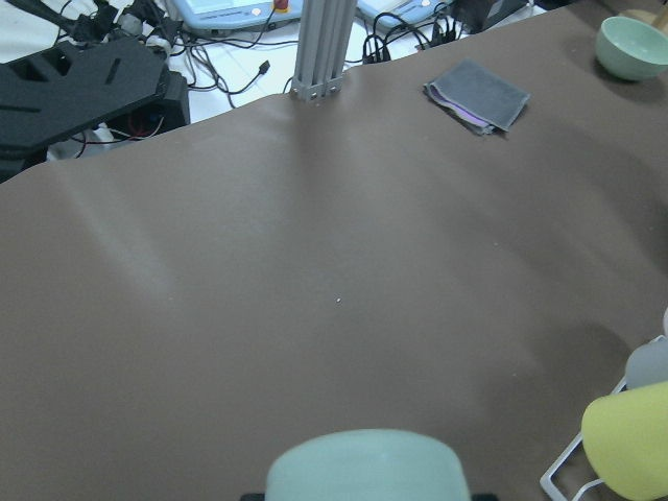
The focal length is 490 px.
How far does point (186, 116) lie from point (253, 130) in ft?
0.36

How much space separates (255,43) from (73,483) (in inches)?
30.58

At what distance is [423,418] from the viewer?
0.44 meters

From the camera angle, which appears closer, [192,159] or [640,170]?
[192,159]

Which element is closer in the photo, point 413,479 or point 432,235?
point 413,479

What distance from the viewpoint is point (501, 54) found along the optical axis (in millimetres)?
817

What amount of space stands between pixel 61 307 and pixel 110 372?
0.08m

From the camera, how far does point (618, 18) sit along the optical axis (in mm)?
843

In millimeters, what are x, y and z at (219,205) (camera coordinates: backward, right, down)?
(-537, -127, -53)

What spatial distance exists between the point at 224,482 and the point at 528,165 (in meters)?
0.54

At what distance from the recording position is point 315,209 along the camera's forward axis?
0.56 metres

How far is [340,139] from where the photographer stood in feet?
2.07

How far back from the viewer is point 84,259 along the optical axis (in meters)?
0.47

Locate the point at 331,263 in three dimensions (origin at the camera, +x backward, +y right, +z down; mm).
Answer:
(-516, -3, 11)

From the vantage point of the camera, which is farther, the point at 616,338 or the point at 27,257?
the point at 616,338

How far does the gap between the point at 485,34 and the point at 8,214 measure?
77.4cm

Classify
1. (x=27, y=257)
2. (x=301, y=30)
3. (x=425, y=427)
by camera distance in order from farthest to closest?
1. (x=301, y=30)
2. (x=27, y=257)
3. (x=425, y=427)

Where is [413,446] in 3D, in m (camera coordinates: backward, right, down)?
(-0.150, 0.024, 0.059)

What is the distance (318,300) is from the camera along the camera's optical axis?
488 mm

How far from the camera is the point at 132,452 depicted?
1.253ft

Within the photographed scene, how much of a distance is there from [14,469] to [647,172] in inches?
32.26

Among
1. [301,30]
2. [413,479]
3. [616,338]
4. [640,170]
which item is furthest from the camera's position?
[640,170]

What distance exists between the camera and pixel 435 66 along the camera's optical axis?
76.6 centimetres
